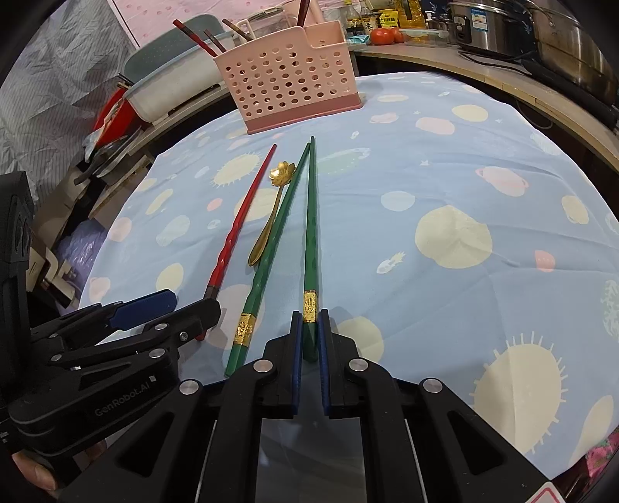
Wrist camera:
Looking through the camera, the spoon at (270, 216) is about 7.7 inches away.
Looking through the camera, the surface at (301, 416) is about 4.0 inches away.
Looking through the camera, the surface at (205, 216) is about 9.0 inches away.
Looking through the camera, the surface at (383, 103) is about 11.3 inches away.
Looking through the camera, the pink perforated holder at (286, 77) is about 10.3 inches away.
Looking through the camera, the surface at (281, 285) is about 6.0 inches away.
